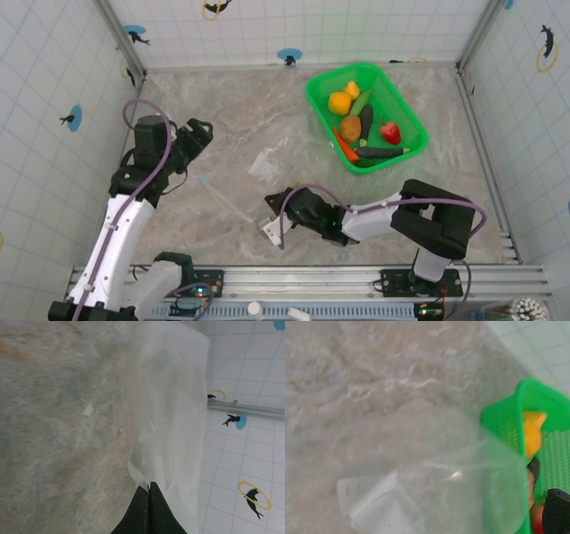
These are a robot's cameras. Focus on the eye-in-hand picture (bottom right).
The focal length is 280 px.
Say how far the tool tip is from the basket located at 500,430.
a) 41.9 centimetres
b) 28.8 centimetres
a) 41.9 centimetres

